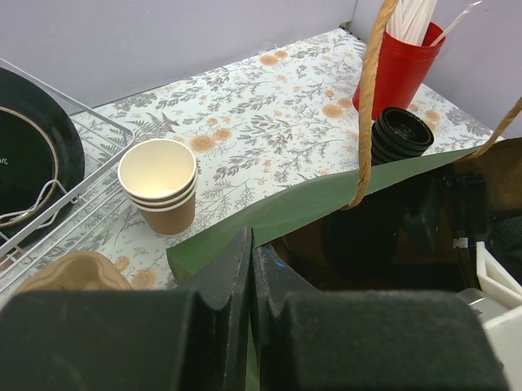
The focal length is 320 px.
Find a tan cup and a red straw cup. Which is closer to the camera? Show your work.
Tan cup: at (158, 169), depth ≈ 39.2 cm
Red straw cup: at (404, 63), depth ≈ 51.4 cm
Compare the depths: 39.2 < 51.4
Closer to the camera: tan cup
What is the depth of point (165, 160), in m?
0.391
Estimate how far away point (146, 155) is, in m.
0.386
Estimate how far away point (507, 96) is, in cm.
61.5
